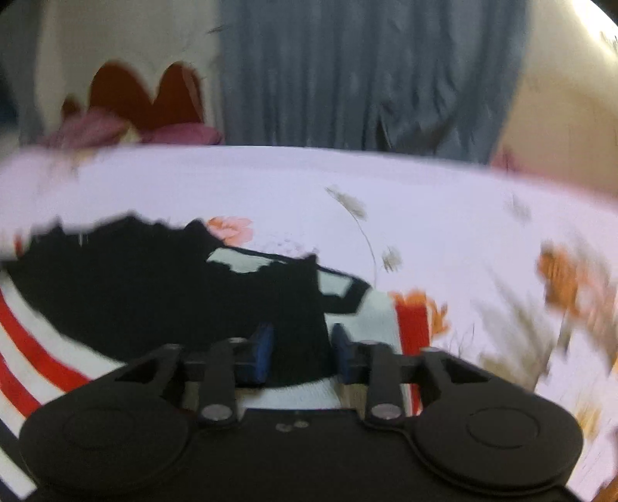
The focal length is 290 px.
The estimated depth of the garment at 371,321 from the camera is 0.180 meters.
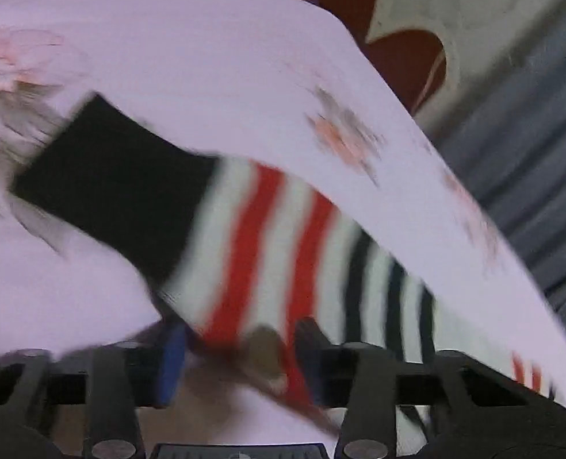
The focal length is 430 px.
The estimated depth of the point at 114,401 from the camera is 0.073 meters.
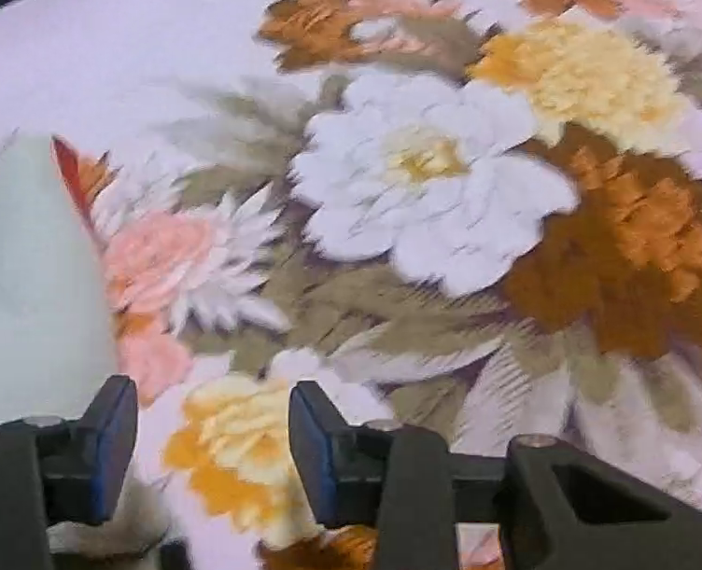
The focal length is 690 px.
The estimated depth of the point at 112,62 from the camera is 0.390 meters.
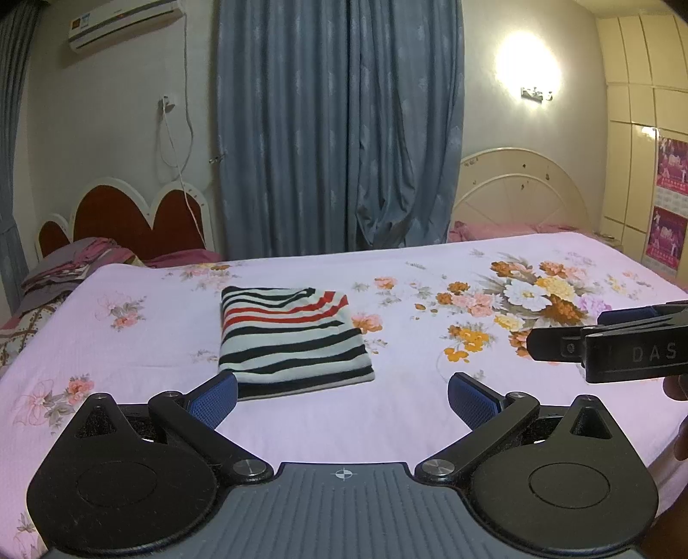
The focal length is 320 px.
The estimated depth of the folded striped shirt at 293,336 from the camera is 0.483 meters.
